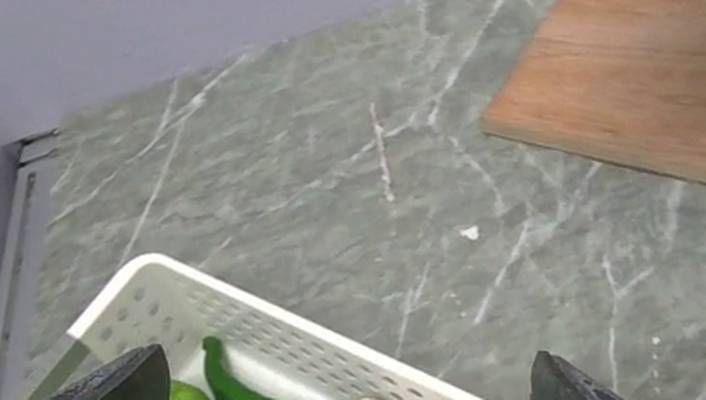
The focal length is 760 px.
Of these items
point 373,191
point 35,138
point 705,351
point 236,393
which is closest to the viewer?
point 705,351

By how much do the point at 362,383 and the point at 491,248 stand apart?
14.1 cm

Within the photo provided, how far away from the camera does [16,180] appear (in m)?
0.74

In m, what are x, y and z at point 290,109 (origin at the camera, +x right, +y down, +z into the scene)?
(-0.049, -0.072, 0.624)

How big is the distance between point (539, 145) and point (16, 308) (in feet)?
1.38

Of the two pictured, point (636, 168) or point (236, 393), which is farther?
point (636, 168)

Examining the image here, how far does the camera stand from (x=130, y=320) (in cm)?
44.1

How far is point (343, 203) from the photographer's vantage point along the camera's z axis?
0.54m

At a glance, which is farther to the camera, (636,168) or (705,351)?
(636,168)

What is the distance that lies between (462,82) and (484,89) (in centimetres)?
2.1

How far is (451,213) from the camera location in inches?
19.91

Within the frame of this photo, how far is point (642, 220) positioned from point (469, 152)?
132 millimetres

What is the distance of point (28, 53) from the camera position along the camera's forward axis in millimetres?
668

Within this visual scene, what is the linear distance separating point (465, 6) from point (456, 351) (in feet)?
1.07

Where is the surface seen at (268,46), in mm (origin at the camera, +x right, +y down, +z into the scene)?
(-74, -135, 691)

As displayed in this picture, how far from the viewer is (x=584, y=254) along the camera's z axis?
0.46m

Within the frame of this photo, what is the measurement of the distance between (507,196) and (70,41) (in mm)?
402

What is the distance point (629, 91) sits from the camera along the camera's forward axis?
1.691 ft

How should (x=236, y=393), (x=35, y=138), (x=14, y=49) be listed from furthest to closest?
(x=35, y=138), (x=14, y=49), (x=236, y=393)

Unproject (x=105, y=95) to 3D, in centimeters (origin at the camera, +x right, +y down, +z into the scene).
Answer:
(-22.5, -9.4, 70.8)

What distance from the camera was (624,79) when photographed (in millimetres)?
525

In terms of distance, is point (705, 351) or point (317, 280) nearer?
point (705, 351)

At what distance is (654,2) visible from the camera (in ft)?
1.86
